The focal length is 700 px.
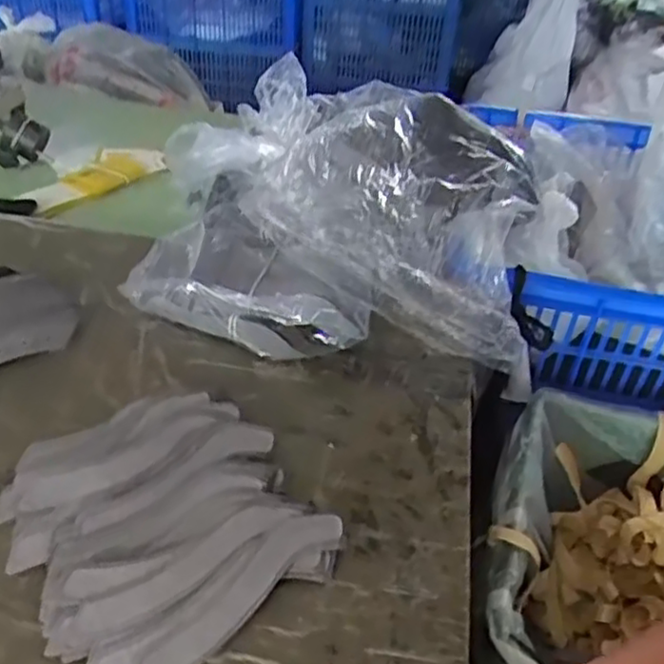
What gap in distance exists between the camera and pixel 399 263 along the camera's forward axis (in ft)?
1.949

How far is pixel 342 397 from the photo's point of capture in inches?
23.13

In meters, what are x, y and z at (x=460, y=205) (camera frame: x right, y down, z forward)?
(0.127, -0.125, 0.687)

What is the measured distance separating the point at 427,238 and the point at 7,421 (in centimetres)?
39.6

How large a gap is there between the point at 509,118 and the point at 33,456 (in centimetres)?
76.7

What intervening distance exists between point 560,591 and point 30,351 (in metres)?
0.594

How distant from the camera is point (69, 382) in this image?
59.7cm

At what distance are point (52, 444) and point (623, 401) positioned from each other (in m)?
0.583

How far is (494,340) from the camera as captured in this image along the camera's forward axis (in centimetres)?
61.2

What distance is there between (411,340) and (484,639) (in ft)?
0.819

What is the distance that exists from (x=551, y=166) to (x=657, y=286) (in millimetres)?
250

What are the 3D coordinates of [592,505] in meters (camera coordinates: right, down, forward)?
(0.287, 0.191, 0.770)

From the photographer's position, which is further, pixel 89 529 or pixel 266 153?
pixel 266 153

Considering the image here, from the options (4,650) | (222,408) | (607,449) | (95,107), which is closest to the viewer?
(4,650)

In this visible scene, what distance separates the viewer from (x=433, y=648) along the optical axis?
42.3 centimetres

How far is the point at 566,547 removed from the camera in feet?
2.478

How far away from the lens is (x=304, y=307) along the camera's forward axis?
577 millimetres

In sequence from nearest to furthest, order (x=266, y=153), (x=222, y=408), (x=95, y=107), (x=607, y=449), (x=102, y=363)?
(x=222, y=408), (x=102, y=363), (x=607, y=449), (x=266, y=153), (x=95, y=107)

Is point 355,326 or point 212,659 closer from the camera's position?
point 212,659

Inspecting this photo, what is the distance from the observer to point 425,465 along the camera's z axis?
536 mm

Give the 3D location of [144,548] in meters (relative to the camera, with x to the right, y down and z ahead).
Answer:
(-0.122, 0.141, 0.454)

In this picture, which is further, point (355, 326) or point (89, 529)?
point (355, 326)

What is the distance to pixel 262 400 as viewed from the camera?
1.897ft
